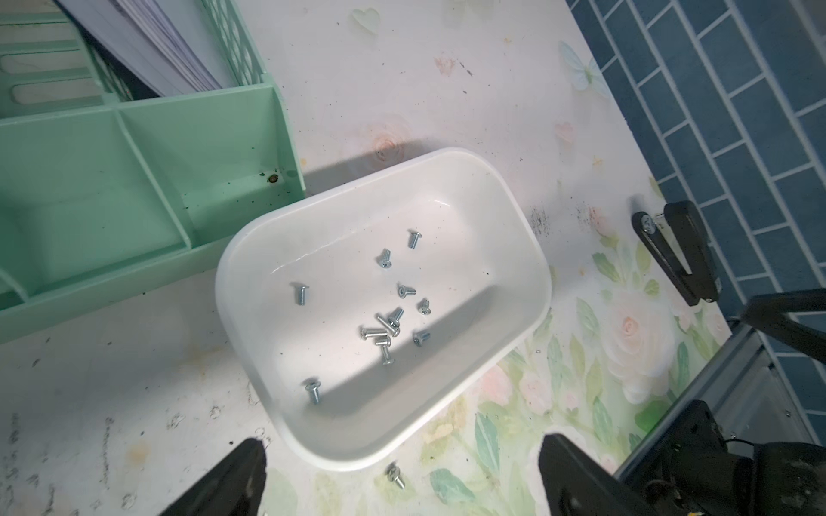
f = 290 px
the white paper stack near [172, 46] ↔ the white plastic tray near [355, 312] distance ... 0.211 m
